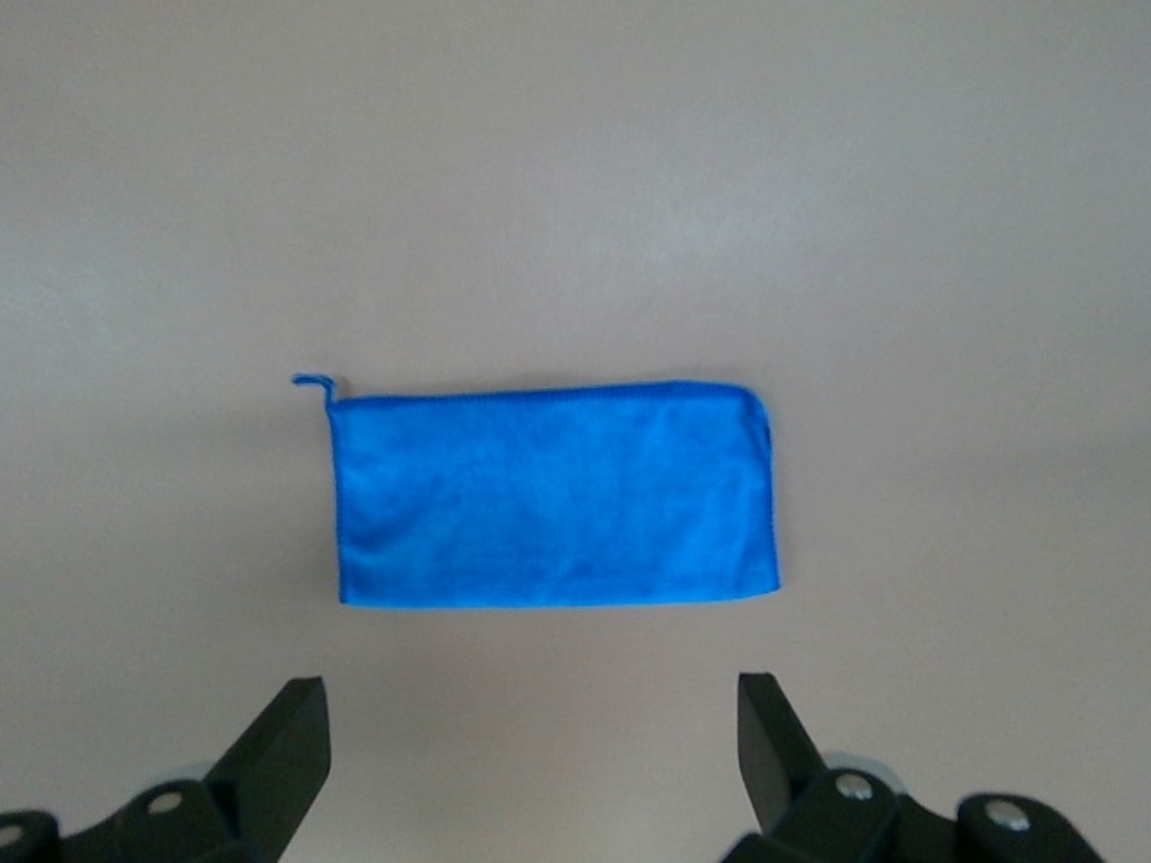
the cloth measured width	14.8 centimetres
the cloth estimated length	28.9 centimetres
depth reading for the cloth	46.3 centimetres
